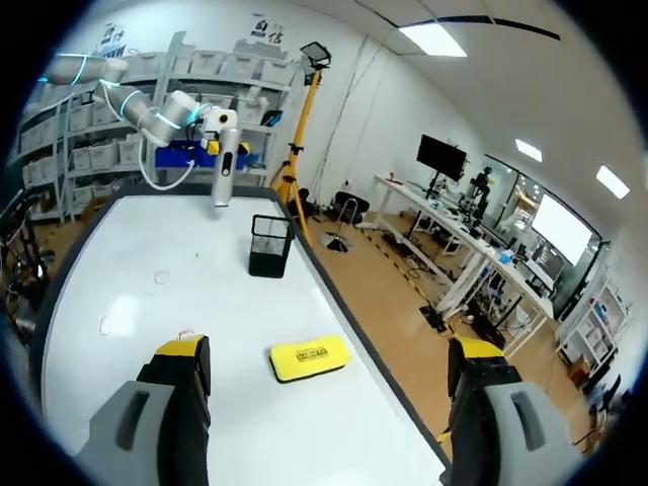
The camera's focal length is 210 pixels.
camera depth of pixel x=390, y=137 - 284.4 centimetres
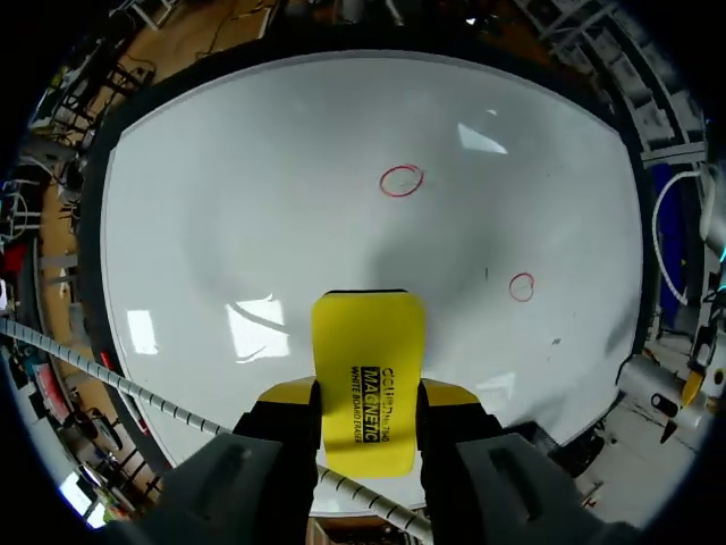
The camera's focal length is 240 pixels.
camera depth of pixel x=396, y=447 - 9.2 centimetres
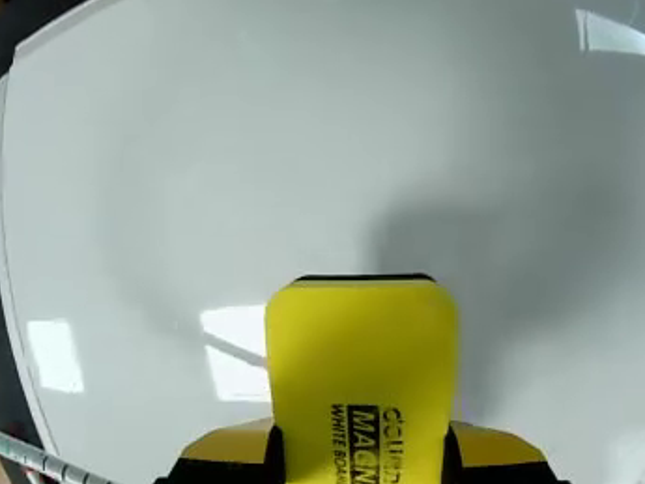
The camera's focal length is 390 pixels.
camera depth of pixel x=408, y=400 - 8.7 centimetres
